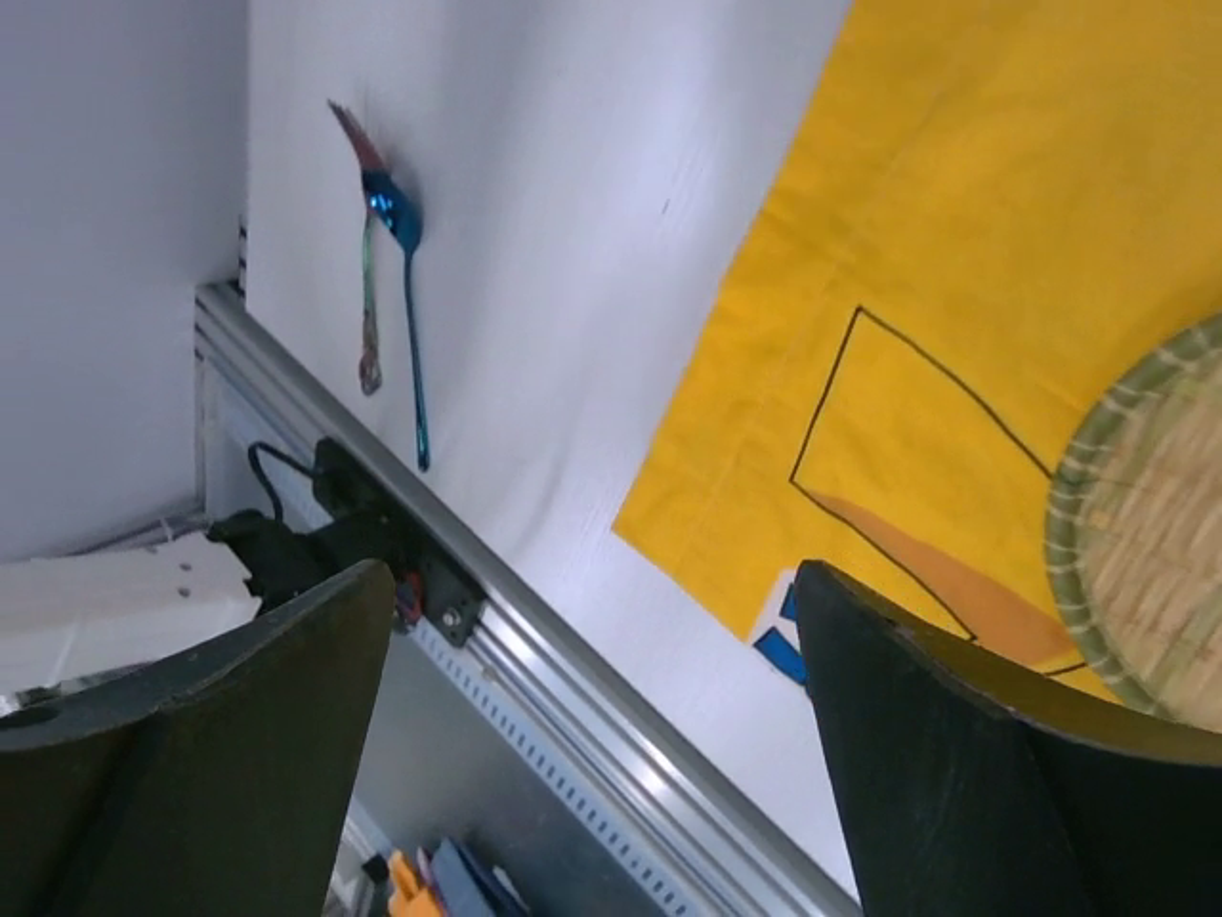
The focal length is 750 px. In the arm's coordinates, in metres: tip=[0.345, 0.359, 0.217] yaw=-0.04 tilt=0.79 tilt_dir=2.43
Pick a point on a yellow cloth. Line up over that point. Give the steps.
Yellow cloth: pixel (986, 228)
Where the gripper would land: (912, 359)
Offset right in the picture ≈ 0.017 m
Offset up in the picture ≈ 0.052 m
Picture right, in the arm's axes = (cos(yaw), sin(yaw)) = (cos(-0.04), sin(-0.04)) = (0.999, -0.040)
Picture up, in the arm's axes = (-sin(yaw), cos(yaw)) = (0.040, 0.999)
Move = offset right × picture right + offset up × picture up = 0.017 × (0.999, -0.040) + 0.052 × (0.040, 0.999) = (0.019, 0.051) m
New position = tip + move = (0.345, 0.359) + (0.019, 0.051) = (0.364, 0.410) m
Length of the move = √(0.019² + 0.051²) = 0.054 m
Lined up before moving (within 0.02 m)? 0.054 ≥ 0.02, so no
